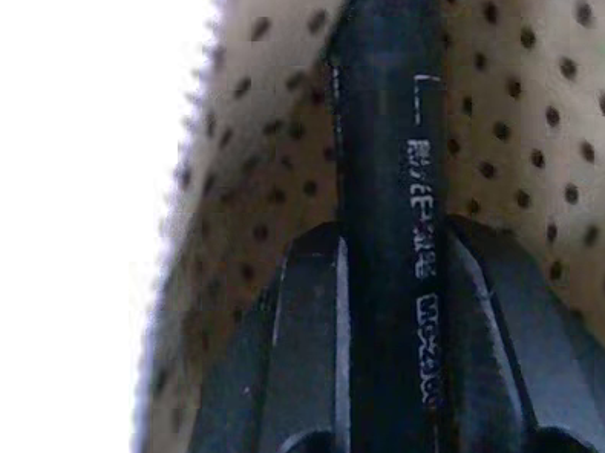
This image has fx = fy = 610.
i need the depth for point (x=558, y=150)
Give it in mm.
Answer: ~97 mm
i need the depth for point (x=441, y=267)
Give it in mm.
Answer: ~87 mm
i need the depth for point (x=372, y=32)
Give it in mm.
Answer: ~83 mm
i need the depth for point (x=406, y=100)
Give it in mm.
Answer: ~84 mm
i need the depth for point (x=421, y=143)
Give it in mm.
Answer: ~86 mm
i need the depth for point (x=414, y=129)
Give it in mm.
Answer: ~85 mm
